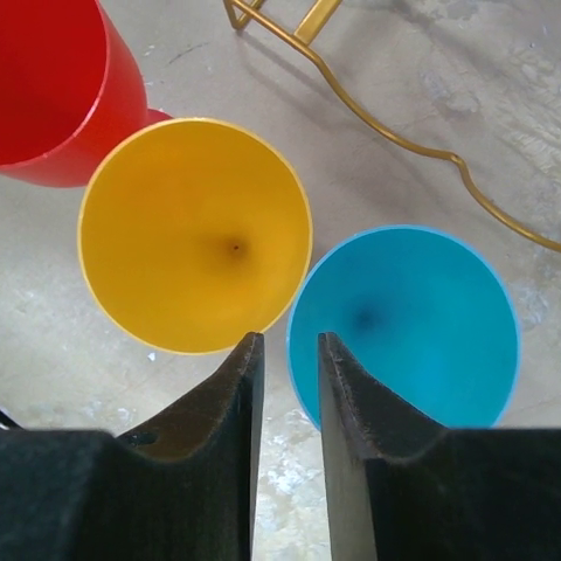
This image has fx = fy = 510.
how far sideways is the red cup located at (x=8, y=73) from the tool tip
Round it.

13 cm to the left

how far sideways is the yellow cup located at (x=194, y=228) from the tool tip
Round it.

5 cm to the left

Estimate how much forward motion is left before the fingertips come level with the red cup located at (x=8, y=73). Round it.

13 cm

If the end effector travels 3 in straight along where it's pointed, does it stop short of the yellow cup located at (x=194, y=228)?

Yes

